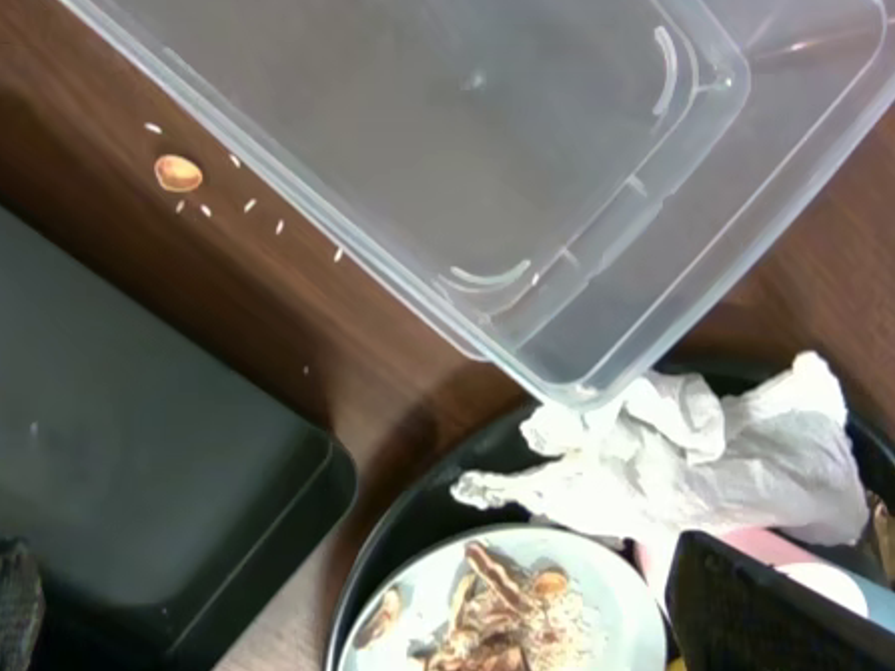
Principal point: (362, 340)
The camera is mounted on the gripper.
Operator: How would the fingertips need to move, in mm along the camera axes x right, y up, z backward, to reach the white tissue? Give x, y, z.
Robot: [158, -26, -222]
